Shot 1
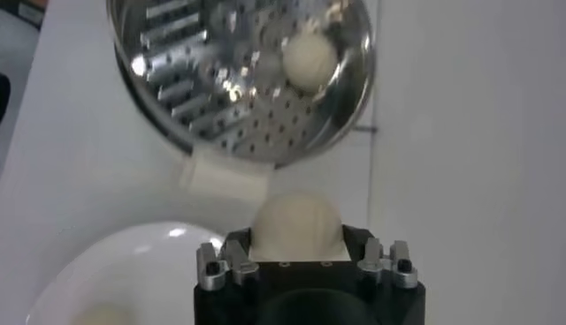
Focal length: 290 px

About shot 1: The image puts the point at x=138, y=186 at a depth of 43.2 cm.
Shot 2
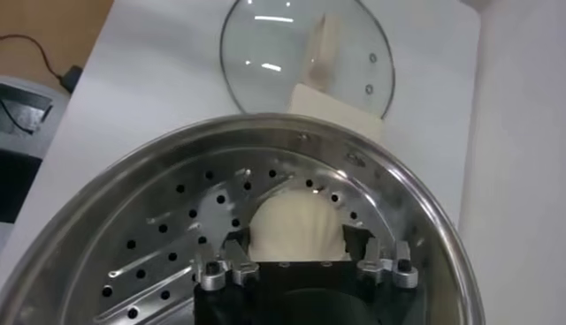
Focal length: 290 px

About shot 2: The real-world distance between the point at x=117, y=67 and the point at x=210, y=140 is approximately 25.2 cm.
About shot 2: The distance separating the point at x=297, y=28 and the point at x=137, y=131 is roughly 28.7 cm.
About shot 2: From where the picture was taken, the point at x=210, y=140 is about 23.2 cm away.
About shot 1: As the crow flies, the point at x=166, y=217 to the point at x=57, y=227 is 13.7 cm.
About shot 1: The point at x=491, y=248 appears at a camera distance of 38.1 cm.
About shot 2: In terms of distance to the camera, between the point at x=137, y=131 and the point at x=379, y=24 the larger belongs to the point at x=379, y=24.
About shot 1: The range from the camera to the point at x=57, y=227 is 38.8 cm.
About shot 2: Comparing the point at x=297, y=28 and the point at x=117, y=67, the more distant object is the point at x=297, y=28.
